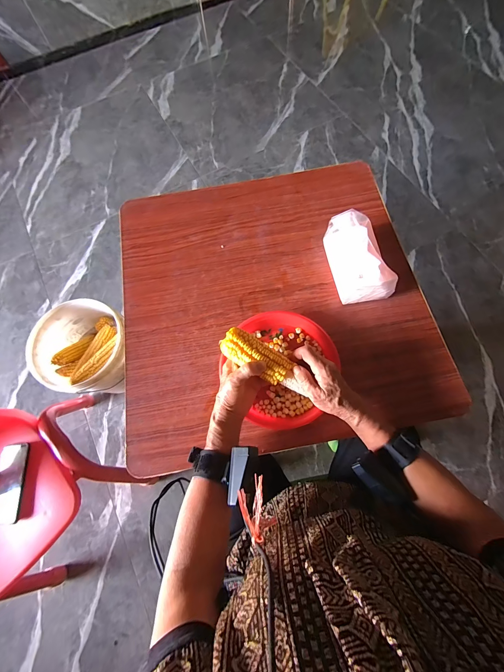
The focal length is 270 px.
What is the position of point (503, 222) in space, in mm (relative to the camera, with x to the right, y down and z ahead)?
(1205, -546, 1287)

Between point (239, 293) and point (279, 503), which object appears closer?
point (279, 503)

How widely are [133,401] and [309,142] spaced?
1.496m

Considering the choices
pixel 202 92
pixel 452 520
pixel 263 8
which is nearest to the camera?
pixel 452 520

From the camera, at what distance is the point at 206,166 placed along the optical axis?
1.316 metres

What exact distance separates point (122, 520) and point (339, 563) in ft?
2.637

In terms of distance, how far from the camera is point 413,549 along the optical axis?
260 millimetres

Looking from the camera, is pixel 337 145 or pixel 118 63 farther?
pixel 118 63

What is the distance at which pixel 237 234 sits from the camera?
59.8 cm

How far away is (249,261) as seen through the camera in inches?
22.62

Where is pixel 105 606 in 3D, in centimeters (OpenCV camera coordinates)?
(-39.2, 72.2, 73.1)

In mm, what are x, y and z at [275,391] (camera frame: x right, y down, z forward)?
(41, 96, 473)

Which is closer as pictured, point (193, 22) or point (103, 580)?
point (103, 580)

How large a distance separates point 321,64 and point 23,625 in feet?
8.999

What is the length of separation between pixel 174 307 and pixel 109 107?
1655mm

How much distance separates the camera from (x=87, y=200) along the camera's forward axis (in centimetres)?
125.0

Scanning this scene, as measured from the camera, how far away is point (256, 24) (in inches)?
69.39

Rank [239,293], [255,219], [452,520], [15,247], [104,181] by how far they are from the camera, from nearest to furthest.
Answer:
[452,520]
[239,293]
[255,219]
[15,247]
[104,181]

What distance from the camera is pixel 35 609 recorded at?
715 mm

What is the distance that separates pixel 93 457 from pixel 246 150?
1.482m

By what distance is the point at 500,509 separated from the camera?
825mm

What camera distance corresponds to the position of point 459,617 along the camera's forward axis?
194mm

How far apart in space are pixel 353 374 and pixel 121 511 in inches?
31.28
